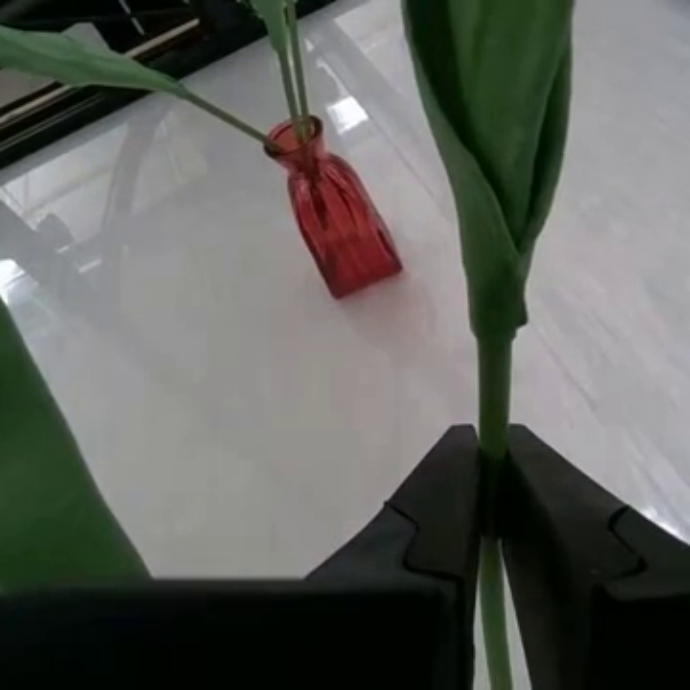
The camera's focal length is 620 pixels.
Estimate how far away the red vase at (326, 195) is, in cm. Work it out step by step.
Real size ≈ 11.6 cm
Endpoints: (290, 123), (371, 285)
Size in the image = √((371 - 290)² + (285 - 123)²) = 181 px
Depth = focal length × real size / size in the image = 620 × 11.6 / 181 = 39.7 cm
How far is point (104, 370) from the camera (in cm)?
45.7
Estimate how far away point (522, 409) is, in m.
0.34
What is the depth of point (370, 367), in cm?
38.9
